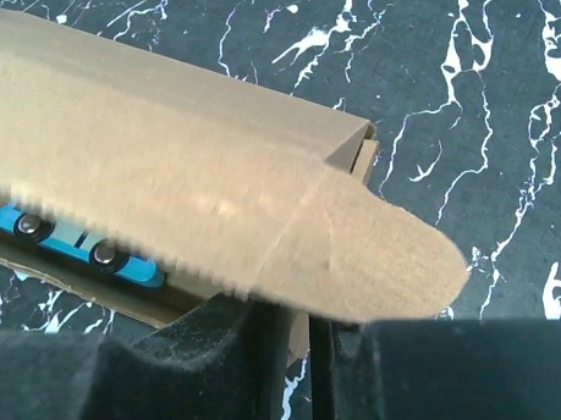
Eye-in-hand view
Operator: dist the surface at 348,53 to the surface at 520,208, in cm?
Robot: Straight line: 12.5 centimetres.
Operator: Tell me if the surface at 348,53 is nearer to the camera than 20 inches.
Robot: Yes
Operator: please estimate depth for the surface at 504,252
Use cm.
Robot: 22.3 centimetres, roughly.
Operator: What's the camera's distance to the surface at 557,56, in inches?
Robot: Close to 10.0 inches.
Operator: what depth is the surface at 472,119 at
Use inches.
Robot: About 9.7 inches from the camera.
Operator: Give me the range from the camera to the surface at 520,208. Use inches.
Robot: I'd say 9.0 inches.
